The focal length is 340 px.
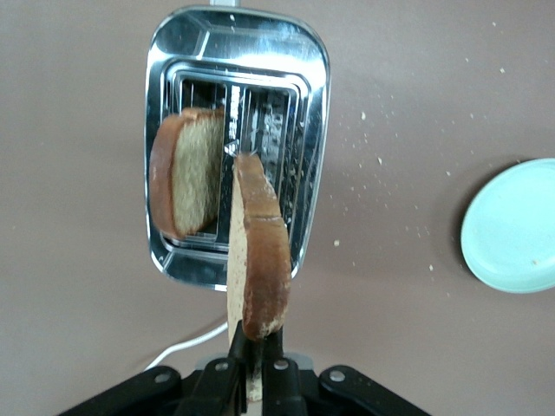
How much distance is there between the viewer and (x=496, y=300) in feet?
1.72

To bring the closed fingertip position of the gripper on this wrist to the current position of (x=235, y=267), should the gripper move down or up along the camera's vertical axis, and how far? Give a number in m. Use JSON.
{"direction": "up", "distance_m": 0.035}

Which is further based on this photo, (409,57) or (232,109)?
(409,57)

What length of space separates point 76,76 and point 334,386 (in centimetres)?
49.5

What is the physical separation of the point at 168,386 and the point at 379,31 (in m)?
0.44

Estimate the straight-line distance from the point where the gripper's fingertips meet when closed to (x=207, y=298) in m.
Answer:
0.40

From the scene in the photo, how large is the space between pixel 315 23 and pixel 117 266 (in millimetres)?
450

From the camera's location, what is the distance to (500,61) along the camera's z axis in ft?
1.37

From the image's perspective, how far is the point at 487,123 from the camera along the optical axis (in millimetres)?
441

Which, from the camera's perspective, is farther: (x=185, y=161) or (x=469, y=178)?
(x=469, y=178)

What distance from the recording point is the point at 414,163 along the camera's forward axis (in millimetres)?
461

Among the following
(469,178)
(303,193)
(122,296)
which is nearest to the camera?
(303,193)

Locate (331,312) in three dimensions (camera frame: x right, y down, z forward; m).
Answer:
(0.082, 0.162, 0.539)

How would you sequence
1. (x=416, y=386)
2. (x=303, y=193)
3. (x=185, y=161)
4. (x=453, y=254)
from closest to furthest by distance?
(x=185, y=161), (x=303, y=193), (x=453, y=254), (x=416, y=386)

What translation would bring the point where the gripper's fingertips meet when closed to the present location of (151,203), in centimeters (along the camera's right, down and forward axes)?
(-8.6, -6.9, 8.6)

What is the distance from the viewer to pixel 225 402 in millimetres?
98

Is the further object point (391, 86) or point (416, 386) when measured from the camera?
point (416, 386)

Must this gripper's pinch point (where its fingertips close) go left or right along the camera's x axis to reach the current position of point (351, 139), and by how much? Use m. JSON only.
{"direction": "right", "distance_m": 0.107}

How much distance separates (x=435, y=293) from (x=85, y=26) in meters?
0.62

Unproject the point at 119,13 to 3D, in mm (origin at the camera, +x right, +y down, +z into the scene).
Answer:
(-200, -246, 413)

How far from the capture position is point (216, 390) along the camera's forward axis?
10.1 cm

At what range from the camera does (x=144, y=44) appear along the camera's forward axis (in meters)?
0.42

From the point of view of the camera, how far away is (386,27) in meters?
0.41

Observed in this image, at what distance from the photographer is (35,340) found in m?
0.57

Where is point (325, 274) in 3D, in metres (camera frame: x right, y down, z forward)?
(0.070, 0.096, 0.518)

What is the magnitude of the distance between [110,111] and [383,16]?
0.37 meters

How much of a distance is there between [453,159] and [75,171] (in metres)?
0.53
